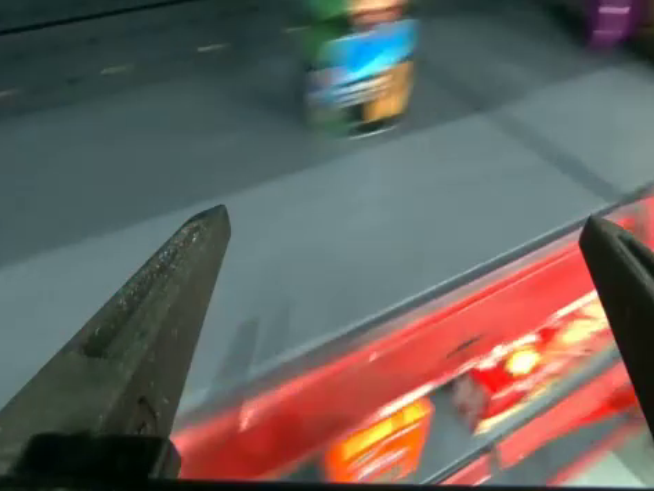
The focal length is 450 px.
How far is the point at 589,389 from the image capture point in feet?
1.92

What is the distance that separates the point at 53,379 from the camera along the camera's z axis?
0.08 meters

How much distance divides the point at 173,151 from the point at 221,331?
0.493ft

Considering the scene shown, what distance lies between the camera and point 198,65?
38.2cm

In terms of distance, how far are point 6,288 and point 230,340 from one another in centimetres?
12.2

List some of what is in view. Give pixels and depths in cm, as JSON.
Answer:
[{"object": "shelf canister", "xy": [358, 73], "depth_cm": 27.5}]

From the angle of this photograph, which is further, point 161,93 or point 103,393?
point 161,93

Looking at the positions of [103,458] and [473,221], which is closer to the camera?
[103,458]

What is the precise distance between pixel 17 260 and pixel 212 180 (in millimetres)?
109

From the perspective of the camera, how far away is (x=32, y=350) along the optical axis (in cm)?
21.2

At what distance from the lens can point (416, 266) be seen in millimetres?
227

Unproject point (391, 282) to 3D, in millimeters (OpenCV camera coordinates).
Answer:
(32, 18, 221)

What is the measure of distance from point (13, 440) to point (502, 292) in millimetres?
201

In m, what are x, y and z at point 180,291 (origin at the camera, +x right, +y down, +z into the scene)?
(-0.031, 0.010, 0.100)

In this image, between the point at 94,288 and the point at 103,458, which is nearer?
the point at 103,458

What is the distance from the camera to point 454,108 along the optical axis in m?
0.32

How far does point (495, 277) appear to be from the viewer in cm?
22.0

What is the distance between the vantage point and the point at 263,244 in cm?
24.4
